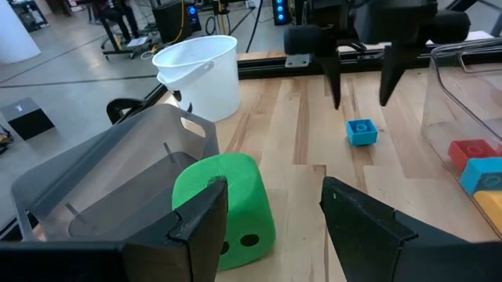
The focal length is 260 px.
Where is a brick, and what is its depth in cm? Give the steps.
Pixel: (361, 131)
Endpoints: (347, 132), (377, 132)
Size in the image = 377 - 347 = 30 px
Real size: about 3.7 cm
Depth = focal length * real size / size in the image = 260 * 3.7 / 30 = 32.1 cm
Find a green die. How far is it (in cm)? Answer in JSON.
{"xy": [249, 211], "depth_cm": 19.7}
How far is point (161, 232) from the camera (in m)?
0.062
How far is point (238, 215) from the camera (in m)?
0.194
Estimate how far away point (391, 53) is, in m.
0.294
